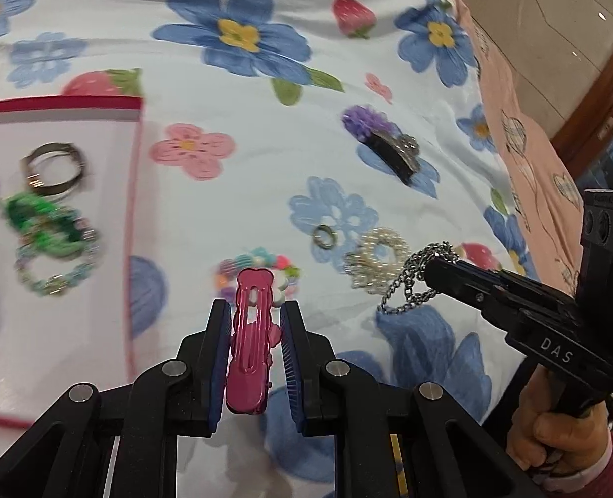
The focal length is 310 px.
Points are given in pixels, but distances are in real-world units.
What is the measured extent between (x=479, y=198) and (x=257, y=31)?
1.715 ft

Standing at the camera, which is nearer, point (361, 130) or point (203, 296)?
point (203, 296)

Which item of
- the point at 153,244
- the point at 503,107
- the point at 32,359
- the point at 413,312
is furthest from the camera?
the point at 503,107

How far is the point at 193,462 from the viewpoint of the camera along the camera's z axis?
12.8 cm

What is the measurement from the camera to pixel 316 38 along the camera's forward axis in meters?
0.520

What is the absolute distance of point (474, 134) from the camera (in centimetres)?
62.8

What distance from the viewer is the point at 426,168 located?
1.567ft

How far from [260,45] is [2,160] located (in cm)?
43.6

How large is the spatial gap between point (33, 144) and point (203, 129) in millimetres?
177

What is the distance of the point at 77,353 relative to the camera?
14.1cm

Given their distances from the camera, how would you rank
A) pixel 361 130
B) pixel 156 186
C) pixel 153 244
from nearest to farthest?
1. pixel 153 244
2. pixel 156 186
3. pixel 361 130

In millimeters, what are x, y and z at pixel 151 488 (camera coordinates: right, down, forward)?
(-26, 45, 39)

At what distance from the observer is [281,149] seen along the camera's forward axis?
12.73 inches

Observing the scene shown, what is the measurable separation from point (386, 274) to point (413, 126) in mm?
441

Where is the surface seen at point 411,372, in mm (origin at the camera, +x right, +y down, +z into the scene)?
(84, 95, 219)

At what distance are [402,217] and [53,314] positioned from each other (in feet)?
1.171

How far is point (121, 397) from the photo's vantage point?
66mm

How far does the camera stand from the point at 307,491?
0.473ft

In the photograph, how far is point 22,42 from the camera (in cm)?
20.1

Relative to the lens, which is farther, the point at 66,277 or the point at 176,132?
the point at 176,132

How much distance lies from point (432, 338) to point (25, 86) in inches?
20.23

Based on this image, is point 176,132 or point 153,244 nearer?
point 153,244

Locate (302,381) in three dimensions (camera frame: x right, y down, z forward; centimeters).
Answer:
(0.0, 3.6, 7.9)
